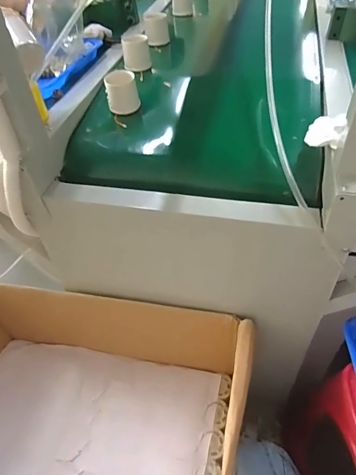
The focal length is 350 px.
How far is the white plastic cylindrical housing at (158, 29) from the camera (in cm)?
77.5
